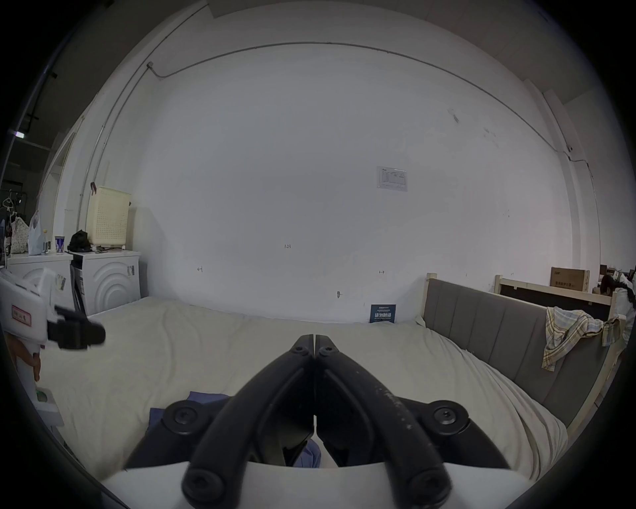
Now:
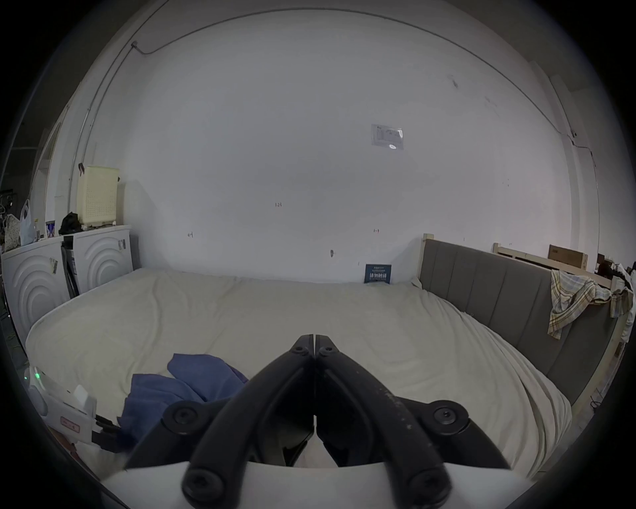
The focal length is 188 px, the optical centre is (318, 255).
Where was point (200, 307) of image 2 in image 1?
[212, 344]
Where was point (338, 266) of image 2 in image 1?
[344, 306]
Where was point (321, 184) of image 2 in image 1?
[329, 227]
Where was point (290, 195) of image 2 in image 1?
[299, 237]
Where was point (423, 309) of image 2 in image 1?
[426, 348]
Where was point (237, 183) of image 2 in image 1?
[247, 223]
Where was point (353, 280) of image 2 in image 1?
[358, 321]
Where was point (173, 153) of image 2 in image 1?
[185, 186]
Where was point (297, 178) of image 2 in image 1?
[306, 220]
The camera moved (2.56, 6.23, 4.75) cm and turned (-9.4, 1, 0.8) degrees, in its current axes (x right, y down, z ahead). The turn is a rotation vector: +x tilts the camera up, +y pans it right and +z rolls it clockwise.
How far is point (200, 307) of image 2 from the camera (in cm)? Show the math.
Same point in image 1: (212, 344)
Lens distortion: too large to triangulate
Estimated depth ≈ 65.9 cm
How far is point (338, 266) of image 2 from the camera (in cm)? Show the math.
Same point in image 1: (344, 306)
Lens distortion: small
Without the rotation = (344, 306) rotated by (9.4, -1, -0.8) degrees = (340, 274)
Parallax in y = 274 - 266 = 8 px, too small to triangulate
Estimated depth ≈ 115.9 cm
